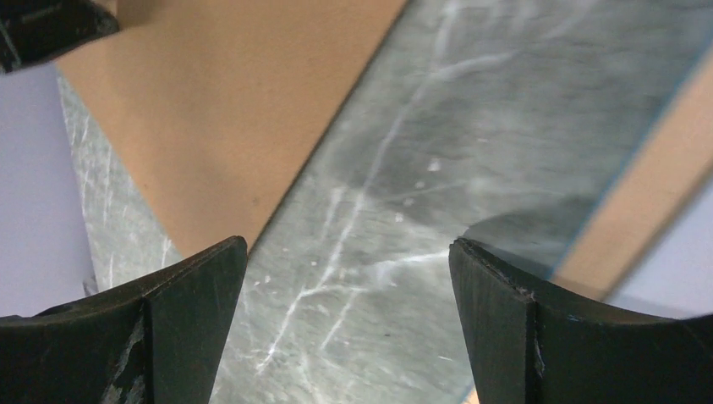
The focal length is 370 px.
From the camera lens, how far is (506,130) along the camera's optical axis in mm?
129

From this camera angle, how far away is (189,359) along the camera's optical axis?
10.2 cm

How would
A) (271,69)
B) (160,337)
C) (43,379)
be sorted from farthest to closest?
(271,69), (160,337), (43,379)

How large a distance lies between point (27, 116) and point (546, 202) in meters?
0.476

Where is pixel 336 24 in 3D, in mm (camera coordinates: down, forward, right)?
(-76, 157, -9)

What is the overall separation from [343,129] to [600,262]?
115 millimetres

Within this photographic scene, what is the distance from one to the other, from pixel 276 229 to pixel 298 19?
116 millimetres

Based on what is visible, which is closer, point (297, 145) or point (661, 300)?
point (661, 300)

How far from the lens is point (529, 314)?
0.079 meters

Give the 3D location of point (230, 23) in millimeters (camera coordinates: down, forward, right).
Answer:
(-96, 196, -68)

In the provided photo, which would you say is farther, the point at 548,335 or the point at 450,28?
the point at 450,28

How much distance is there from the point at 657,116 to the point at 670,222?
0.032 m

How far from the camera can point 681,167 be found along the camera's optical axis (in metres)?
0.103

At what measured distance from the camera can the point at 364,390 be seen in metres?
0.214

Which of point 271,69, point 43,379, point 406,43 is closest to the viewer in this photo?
point 43,379

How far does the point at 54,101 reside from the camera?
1.254ft

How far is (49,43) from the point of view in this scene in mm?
217

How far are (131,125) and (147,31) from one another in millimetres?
83

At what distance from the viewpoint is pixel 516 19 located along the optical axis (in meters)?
0.118

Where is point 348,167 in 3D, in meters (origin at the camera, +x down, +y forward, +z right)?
(-0.017, 0.176, -0.004)

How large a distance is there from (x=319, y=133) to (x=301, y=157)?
0.019 m

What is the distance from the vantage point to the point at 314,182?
192mm

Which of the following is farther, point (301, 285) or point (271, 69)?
point (301, 285)
